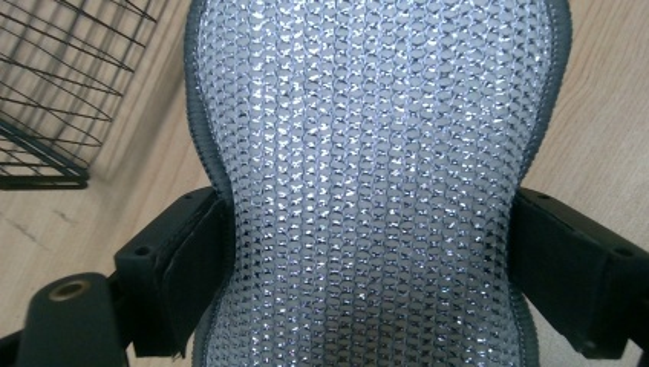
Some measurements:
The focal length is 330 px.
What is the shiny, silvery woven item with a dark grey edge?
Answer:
It looks like a scrubbing pad.
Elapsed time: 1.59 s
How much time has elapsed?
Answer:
The elapsed time is 1.59 s.
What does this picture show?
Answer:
A black gripper has its fingers on either side of a shiny silver scrubbing pad above a wood-grain surface, with part of a wire basket in the corner.
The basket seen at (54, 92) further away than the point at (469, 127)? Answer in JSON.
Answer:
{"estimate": true}
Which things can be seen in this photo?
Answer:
A silver scrubbing pad, two black gripper fingers, part of a black wire basket and a wood-grain surface are in view.
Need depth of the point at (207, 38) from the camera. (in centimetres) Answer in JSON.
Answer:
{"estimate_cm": 8}
